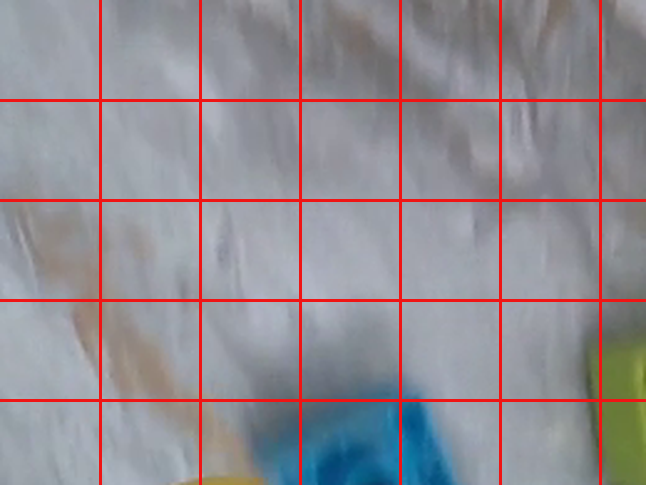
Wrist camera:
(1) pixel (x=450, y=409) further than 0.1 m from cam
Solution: yes
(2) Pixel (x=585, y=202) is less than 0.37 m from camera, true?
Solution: yes
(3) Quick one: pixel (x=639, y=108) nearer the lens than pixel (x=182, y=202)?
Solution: no
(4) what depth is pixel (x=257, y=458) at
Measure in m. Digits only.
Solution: 0.201
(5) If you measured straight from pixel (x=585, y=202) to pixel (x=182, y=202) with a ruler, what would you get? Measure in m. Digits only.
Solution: 0.091
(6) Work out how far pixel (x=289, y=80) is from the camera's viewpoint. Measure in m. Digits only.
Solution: 0.200
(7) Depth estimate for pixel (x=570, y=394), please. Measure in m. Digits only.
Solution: 0.221
